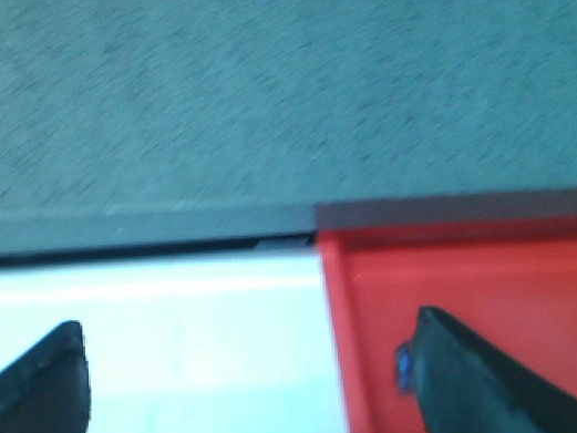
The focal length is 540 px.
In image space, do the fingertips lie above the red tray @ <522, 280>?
No.
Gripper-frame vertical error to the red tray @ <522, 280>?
Down by 0.107 meters.
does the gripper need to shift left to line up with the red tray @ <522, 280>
No.
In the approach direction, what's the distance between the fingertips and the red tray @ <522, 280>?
0.232 meters.
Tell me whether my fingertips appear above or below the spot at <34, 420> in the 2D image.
Above.
